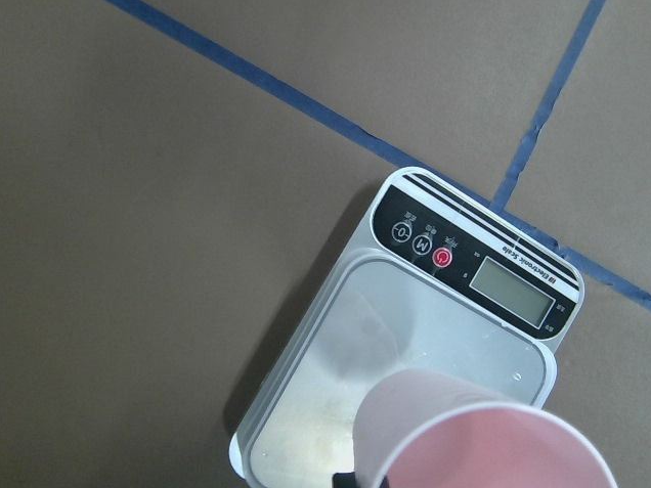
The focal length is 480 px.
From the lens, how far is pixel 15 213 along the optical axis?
265mm

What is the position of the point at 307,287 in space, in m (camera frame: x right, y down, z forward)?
(-0.011, 0.027, 0.291)

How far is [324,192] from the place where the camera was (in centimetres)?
28.9

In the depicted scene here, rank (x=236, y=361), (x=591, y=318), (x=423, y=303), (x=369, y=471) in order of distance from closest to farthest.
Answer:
(x=369, y=471)
(x=423, y=303)
(x=236, y=361)
(x=591, y=318)

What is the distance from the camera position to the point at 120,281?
0.275m

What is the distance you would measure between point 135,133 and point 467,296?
0.702 ft

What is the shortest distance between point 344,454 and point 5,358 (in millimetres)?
198

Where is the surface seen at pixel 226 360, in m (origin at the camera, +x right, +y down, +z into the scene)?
(-0.059, 0.070, 0.286)

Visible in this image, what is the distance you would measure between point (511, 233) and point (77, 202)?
0.828 ft

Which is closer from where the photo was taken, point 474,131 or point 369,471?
point 369,471

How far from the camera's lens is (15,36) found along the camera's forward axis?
0.853ft

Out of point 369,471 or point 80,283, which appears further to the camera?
point 80,283

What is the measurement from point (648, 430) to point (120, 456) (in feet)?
1.145

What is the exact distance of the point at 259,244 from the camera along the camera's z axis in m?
0.285

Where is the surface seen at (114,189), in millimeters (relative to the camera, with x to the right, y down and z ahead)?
(-120, -31, 272)

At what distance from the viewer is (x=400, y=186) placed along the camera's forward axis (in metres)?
0.275

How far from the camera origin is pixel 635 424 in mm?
326

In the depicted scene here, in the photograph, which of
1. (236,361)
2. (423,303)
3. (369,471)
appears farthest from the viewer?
(236,361)

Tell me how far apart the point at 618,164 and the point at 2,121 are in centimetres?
37.5

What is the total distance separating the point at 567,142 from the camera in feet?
1.009

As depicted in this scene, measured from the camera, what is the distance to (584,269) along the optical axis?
1.030 feet

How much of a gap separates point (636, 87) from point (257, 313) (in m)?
0.287

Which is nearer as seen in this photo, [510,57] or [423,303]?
[423,303]
